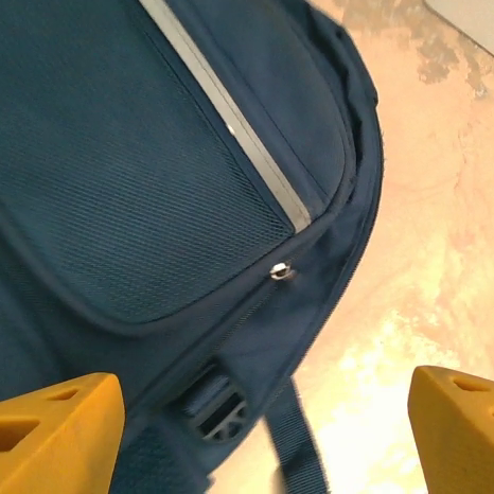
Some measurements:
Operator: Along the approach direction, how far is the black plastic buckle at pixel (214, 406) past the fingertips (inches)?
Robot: 2.8 in.
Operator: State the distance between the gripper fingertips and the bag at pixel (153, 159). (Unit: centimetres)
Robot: 11.3 cm.
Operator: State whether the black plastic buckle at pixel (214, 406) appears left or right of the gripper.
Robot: Left.
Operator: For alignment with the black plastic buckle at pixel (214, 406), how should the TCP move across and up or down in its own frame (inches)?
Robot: Left 0.9 in, down 3.4 in.
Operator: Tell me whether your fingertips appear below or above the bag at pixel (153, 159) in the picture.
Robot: Below.
